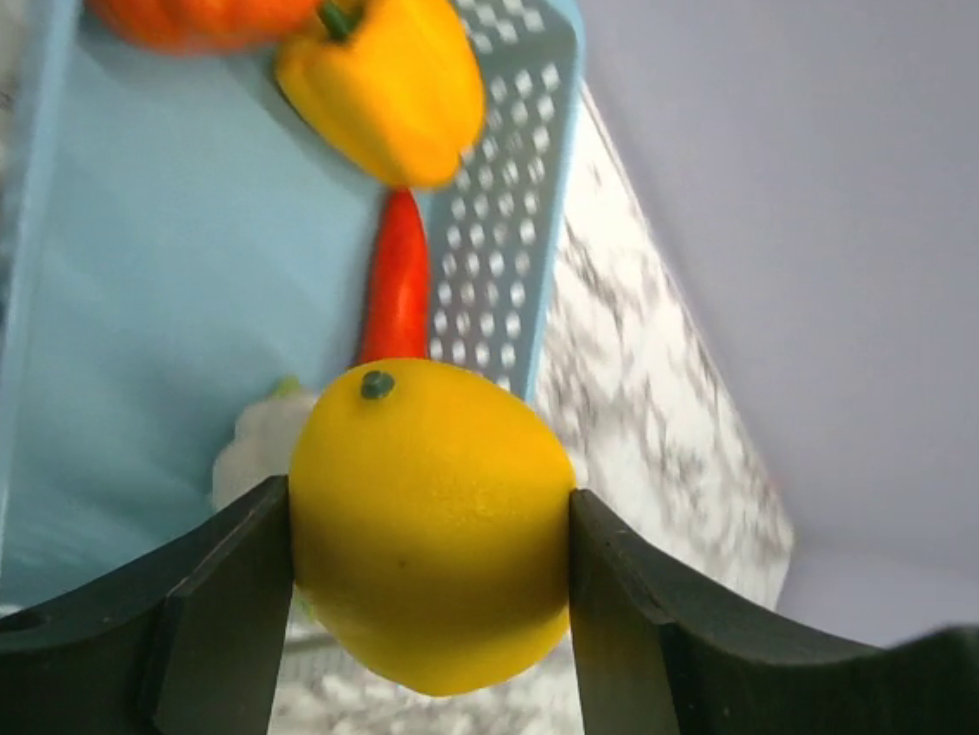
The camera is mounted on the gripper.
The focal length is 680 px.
Q: 3 centimetres: is the yellow lemon located at (429, 481) wider than that? Return JSON.
A: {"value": true}
Q: The yellow lemon located at (429, 481) — depth, in centimeters? Return JSON.
A: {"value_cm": 12.2}
